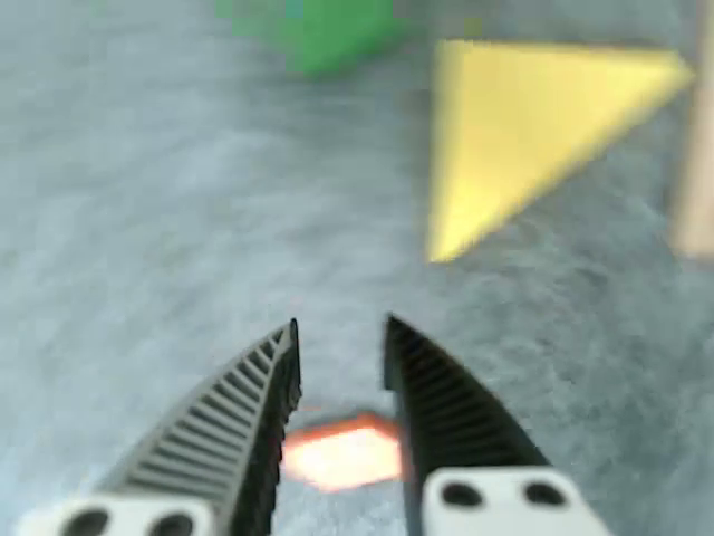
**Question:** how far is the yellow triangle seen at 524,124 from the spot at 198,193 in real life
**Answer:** The distance is about 0.111 m.

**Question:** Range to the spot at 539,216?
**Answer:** Looks like 0.174 m.

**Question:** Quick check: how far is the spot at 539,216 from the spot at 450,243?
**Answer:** It's about 0.033 m.

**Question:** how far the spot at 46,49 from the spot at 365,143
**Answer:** My estimate is 0.105 m.

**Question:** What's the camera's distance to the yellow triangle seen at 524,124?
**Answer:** I'd say 0.158 m.

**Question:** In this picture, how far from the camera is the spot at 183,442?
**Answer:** Its depth is about 0.088 m.

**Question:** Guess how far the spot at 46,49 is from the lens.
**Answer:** About 0.159 m.

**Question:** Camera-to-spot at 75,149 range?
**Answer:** 0.170 m, roughly.

